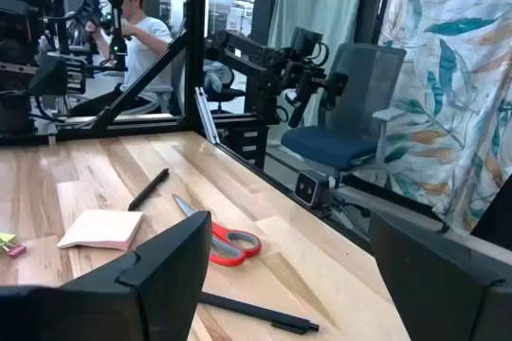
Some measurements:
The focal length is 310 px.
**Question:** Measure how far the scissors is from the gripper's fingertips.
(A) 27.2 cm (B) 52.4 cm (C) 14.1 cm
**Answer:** (A) 27.2 cm

